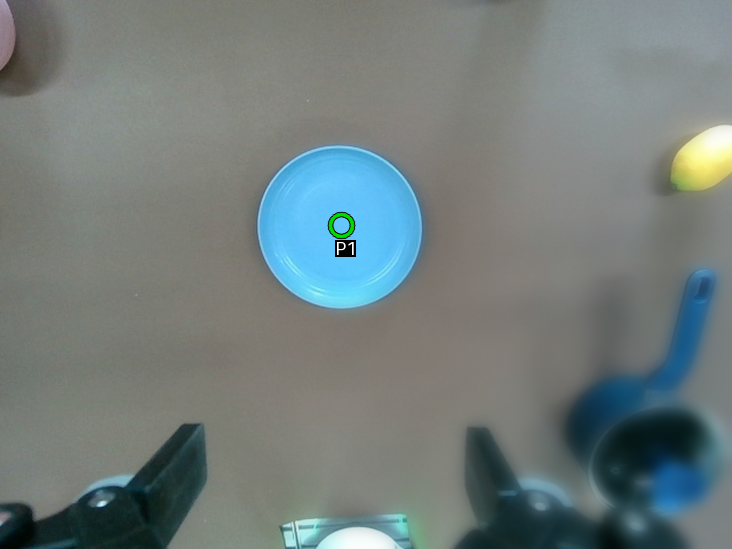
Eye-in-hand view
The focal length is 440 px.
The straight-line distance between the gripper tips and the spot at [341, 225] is 41.0 cm.
